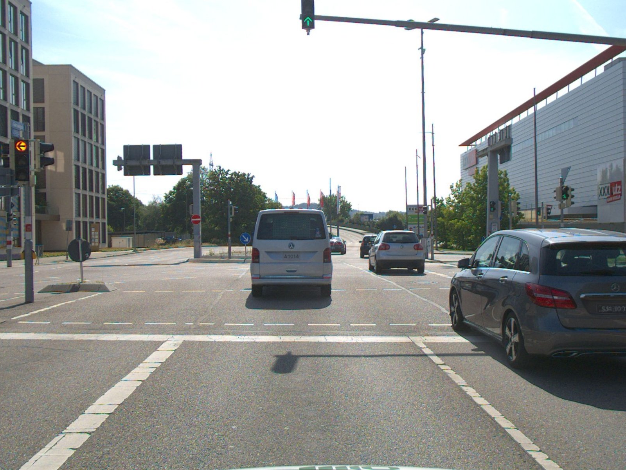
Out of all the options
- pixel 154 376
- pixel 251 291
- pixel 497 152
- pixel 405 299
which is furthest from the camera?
pixel 497 152

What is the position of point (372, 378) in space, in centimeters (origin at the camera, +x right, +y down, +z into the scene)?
(63, 146, 673)

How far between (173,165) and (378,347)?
32.1 metres

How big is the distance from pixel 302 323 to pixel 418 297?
184 inches

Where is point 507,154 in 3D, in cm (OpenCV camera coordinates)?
(1028, -408, 3335)

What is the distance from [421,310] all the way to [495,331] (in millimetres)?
2895

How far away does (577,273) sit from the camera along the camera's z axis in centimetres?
631

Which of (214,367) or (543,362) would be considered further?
(214,367)

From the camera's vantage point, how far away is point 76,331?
9.41 metres

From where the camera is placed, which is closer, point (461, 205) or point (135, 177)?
point (135, 177)

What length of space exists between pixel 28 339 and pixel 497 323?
674 centimetres

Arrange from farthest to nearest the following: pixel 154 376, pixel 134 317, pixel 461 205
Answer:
1. pixel 461 205
2. pixel 134 317
3. pixel 154 376

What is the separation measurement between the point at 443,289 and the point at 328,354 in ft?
27.9

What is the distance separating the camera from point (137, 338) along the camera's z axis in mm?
8894

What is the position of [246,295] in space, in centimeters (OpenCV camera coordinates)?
(-156, 135, 1490)

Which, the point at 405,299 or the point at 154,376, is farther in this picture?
the point at 405,299

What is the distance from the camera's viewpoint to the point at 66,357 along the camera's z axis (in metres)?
7.58

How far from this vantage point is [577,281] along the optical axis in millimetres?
6303

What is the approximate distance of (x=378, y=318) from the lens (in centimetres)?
1108

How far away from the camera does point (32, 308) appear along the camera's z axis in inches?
481

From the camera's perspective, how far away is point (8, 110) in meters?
64.3

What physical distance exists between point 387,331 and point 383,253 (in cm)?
1193

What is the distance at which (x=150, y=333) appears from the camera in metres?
9.42
